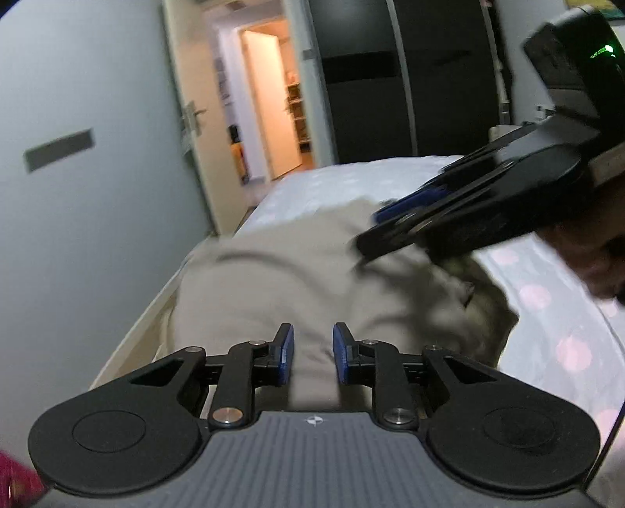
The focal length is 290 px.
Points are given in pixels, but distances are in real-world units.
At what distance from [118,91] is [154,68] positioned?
400 millimetres

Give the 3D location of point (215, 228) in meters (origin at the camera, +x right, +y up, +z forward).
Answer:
(-0.790, 0.251, 2.172)

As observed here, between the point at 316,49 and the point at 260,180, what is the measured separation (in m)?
2.051

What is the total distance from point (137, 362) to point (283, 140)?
341.7 cm

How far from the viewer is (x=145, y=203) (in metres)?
1.392

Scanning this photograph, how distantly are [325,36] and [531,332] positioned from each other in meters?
2.500

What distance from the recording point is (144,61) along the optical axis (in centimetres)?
120.9

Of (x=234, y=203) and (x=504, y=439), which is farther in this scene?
(x=234, y=203)

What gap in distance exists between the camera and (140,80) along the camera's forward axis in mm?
1213

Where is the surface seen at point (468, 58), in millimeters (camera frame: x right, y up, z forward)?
(1296, 1725, 1760)

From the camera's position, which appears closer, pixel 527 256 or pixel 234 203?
pixel 527 256

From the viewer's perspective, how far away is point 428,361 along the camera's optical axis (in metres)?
0.082

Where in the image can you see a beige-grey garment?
(297, 274)

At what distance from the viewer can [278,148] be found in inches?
145.74

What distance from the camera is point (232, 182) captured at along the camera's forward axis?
2342 millimetres

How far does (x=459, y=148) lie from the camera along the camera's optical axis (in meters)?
2.165

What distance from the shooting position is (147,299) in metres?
1.380

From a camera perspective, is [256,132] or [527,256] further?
[256,132]
